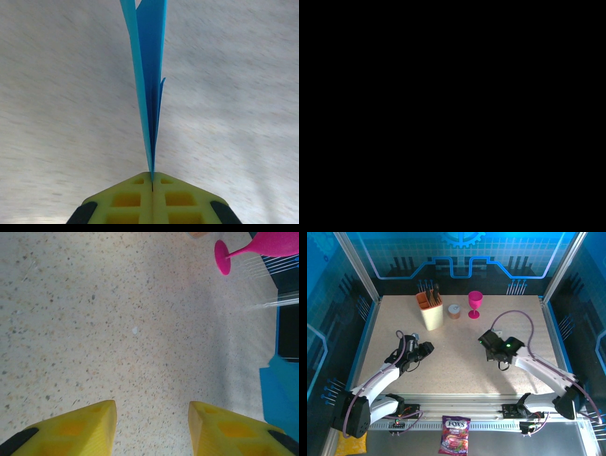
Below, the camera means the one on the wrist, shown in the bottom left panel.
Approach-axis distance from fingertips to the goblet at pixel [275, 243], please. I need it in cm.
Approximately 29.9cm.
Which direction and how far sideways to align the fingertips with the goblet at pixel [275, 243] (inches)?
Right 8.5in.
